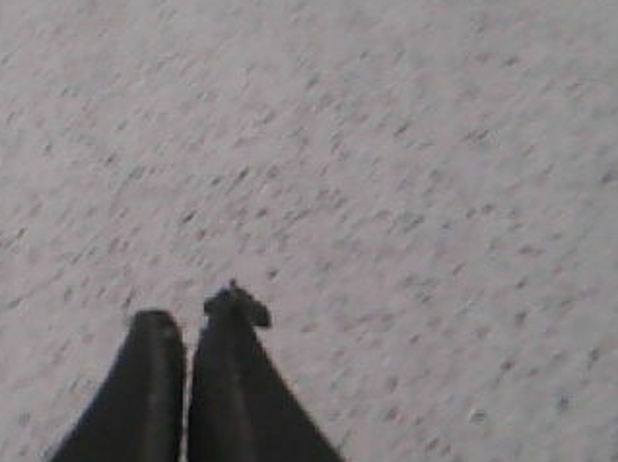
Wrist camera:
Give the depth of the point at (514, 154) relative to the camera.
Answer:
Approximately 0.26 metres
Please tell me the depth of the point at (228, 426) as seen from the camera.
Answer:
Approximately 0.09 metres
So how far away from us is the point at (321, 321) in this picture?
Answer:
Approximately 0.21 metres
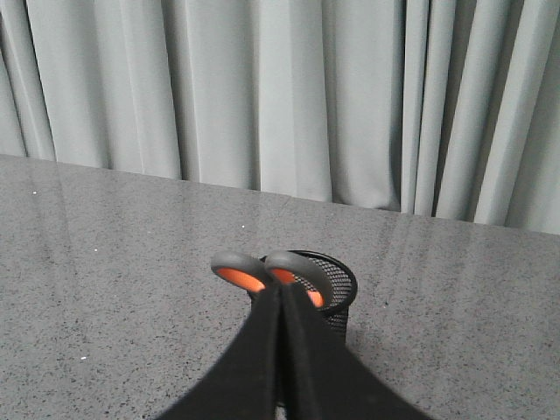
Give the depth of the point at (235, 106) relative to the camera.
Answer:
Approximately 0.73 metres
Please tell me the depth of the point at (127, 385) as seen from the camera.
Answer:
Approximately 0.36 metres
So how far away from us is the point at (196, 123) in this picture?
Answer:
Approximately 0.74 metres
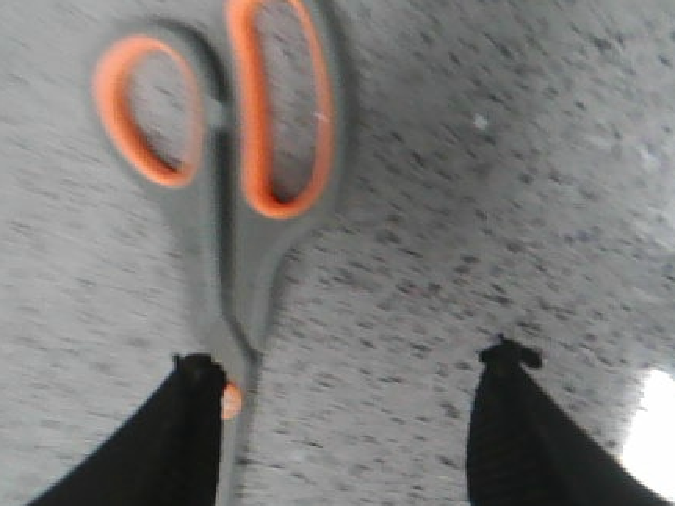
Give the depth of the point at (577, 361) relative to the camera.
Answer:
Approximately 0.20 metres
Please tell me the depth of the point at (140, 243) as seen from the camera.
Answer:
Approximately 0.23 metres
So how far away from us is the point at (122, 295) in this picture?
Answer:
Approximately 0.24 metres
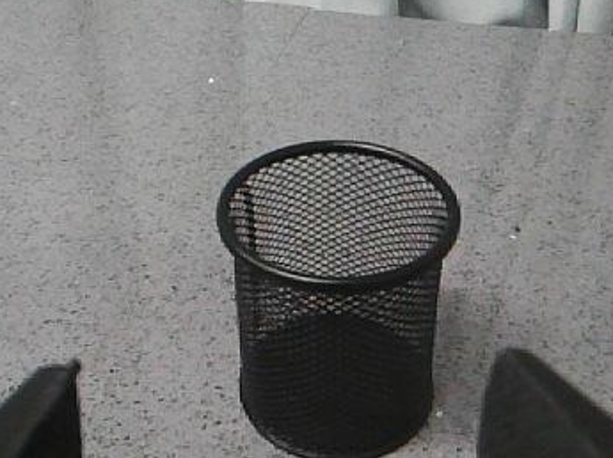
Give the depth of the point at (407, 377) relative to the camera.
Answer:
Approximately 0.34 metres
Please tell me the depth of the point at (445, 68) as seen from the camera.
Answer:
Approximately 0.61 metres
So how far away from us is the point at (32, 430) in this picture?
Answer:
Approximately 0.09 metres
